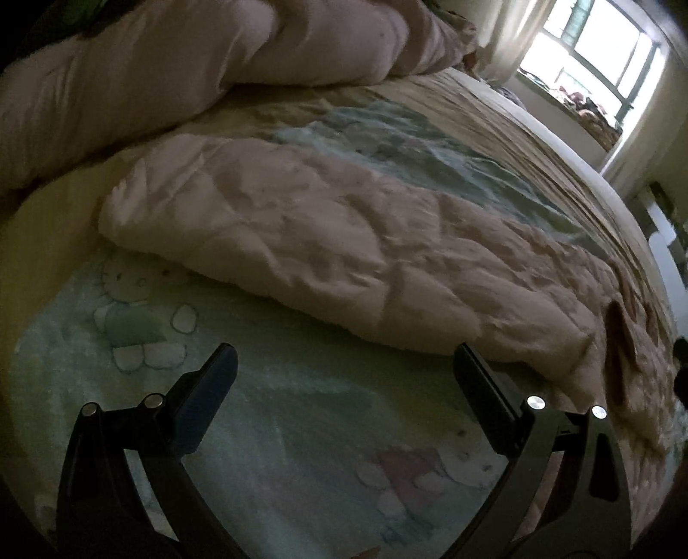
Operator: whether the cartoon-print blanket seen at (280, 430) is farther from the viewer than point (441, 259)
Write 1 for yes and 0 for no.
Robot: 0
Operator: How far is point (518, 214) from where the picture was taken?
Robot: 30.4 cm
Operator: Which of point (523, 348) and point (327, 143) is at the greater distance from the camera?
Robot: point (327, 143)
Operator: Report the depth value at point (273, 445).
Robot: 11.4 cm
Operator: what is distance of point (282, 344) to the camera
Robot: 14.9 cm
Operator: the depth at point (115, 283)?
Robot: 13.6 cm
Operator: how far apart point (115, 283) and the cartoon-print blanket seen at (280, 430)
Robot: 14.9 cm
